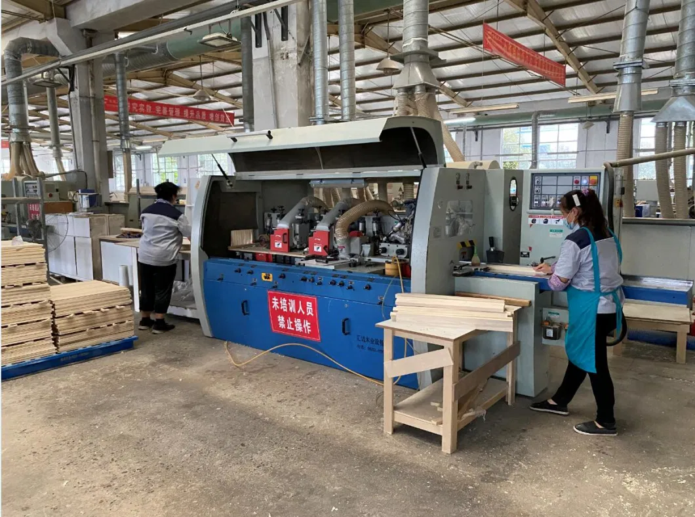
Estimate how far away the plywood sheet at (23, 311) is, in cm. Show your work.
Endpoints: (1, 316), (51, 309)
Real size ≈ 34.6 cm
Size in the image = √((51 − 1)² + (316 − 309)²) = 50 px
Focal length ≈ 520 px
Depth = focal length × real size / size in the image = 520 × 34.6 / 50 = 359.8 cm
